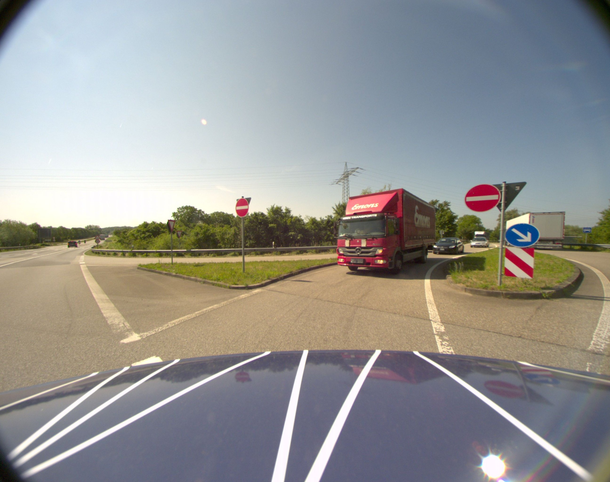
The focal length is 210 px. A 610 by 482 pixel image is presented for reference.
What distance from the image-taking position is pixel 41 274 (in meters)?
11.3

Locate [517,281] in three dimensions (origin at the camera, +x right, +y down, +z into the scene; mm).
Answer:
(5234, 945, 5310)

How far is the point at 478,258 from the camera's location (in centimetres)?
1430

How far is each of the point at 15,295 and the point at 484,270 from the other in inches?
684

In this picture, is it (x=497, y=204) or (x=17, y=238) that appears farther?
(x=17, y=238)

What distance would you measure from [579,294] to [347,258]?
259 inches

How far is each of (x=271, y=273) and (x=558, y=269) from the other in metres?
12.1

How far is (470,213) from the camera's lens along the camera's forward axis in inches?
228

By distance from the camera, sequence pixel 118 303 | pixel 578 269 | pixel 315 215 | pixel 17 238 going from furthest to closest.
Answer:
pixel 17 238 > pixel 315 215 > pixel 578 269 > pixel 118 303

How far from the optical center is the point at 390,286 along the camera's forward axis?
24.1ft

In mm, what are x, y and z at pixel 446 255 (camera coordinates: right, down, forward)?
(12204, 1051, 18600)

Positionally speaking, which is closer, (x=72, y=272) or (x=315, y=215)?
(x=72, y=272)

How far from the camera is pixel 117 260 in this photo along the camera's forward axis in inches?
757

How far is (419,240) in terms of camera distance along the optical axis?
432 inches

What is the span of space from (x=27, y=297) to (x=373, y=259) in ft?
37.6

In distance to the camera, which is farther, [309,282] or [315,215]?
[315,215]

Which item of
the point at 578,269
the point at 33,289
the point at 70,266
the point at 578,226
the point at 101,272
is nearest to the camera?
the point at 33,289

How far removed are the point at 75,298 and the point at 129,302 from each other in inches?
84.1

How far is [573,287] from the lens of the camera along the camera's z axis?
20.2 feet

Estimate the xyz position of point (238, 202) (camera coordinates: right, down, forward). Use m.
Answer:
(-2.62, -1.57, 8.32)

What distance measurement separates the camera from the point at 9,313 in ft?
17.0

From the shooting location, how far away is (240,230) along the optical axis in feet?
94.1

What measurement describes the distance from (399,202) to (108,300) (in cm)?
1062
